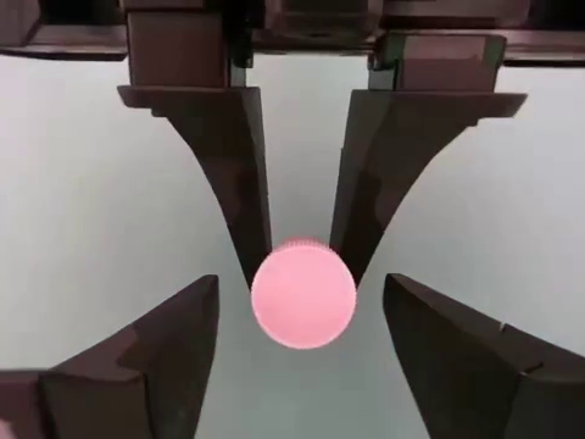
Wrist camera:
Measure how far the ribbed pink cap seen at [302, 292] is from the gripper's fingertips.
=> 7 millimeters.
